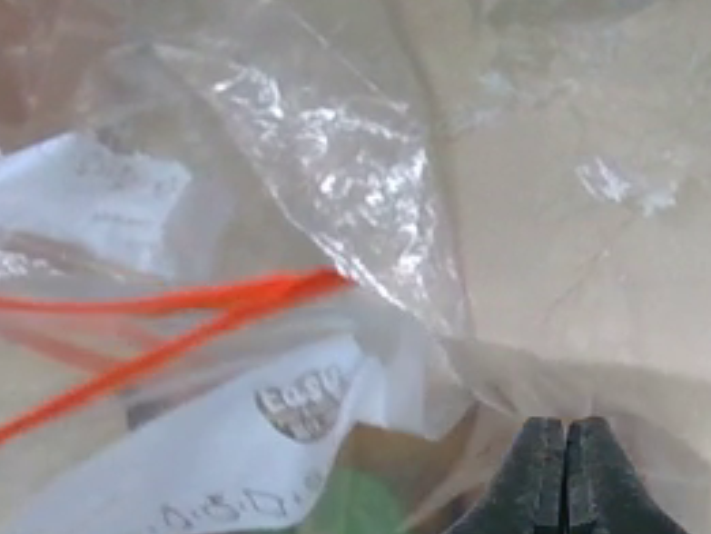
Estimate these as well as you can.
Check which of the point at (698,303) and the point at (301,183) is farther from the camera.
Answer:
It's the point at (301,183).
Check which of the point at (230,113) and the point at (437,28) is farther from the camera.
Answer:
It's the point at (230,113).
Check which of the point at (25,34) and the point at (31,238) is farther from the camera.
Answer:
It's the point at (25,34).
